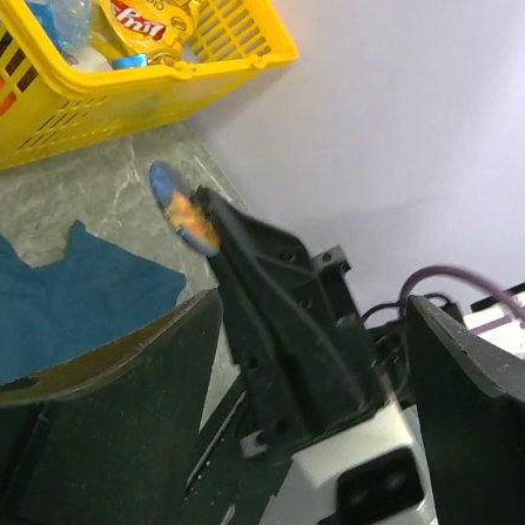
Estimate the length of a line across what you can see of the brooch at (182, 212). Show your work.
True span ≈ 4.5 cm
Edges: (152, 163), (210, 256)
Span in pixels = √((210 - 152)² + (256 - 163)²) = 110 px
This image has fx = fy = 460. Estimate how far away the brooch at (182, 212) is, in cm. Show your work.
Distance from the camera = focal length × true span / span in pixels = 460 × 4.5 / 110 = 18.8 cm
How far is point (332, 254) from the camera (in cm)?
26.8
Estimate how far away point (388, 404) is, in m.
0.228
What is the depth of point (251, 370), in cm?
21.9
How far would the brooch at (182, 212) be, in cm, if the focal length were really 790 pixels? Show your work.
Distance from the camera = focal length × true span / span in pixels = 790 × 4.5 / 110 = 32.3 cm
